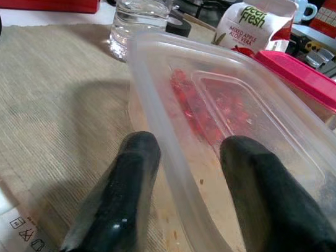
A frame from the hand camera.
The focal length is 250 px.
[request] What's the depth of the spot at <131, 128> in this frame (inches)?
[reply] It's 7.7 inches away.
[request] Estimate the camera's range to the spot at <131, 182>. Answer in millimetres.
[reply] That's 65 millimetres.
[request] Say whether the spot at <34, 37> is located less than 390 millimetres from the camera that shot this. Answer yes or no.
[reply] yes
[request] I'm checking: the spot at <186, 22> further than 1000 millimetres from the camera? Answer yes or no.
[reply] no
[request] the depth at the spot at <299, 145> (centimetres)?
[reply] Somewhere near 18.4 centimetres.
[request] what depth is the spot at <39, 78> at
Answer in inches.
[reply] The depth is 8.6 inches.
